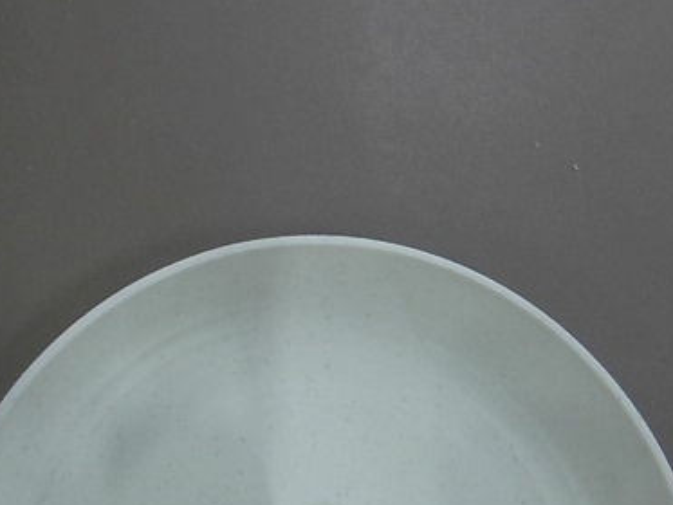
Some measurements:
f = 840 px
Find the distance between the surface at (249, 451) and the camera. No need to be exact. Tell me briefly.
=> Somewhere near 23 cm.
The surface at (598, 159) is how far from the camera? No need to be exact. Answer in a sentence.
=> The camera is 29 cm from the surface at (598, 159).
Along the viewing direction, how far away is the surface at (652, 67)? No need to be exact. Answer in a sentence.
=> It's about 30 cm away.
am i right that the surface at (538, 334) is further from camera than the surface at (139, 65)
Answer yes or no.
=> no
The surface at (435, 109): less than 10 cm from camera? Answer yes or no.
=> no
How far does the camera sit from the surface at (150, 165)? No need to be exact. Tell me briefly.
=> Close to 26 cm.
